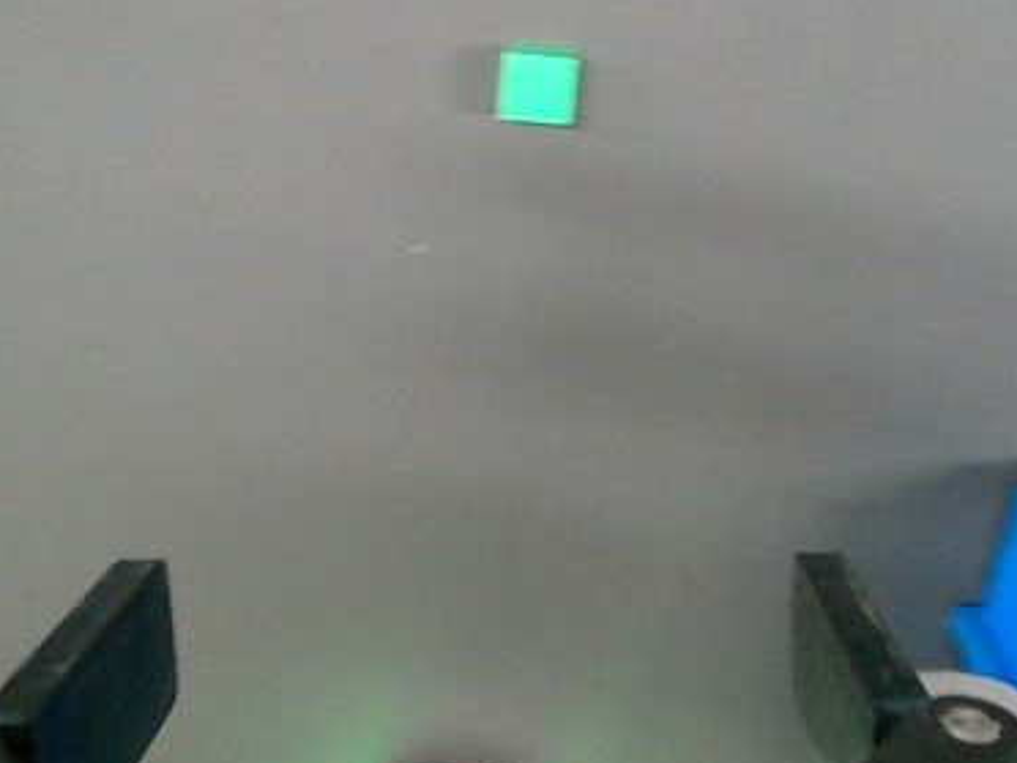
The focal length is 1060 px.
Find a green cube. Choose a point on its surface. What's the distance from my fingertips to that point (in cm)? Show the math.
Where the fingertips would meet: at (486, 625), depth ≈ 16.4 cm
Green cube: at (539, 77), depth ≈ 54.6 cm
Ahead = object depth - fingertip depth = 54.6 - 16.4 = 38.2 cm
Right of the fingertips ≈ 0.4 cm
Down from the fingertips ≈ -13.8 cm
Total distance = √(ahead² + right² + down²) = √(38.2² + 0.4² + (-13.8)²) = 40.6 cm
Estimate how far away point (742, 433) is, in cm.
61.7
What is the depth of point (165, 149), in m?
0.555
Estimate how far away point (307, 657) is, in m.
0.652
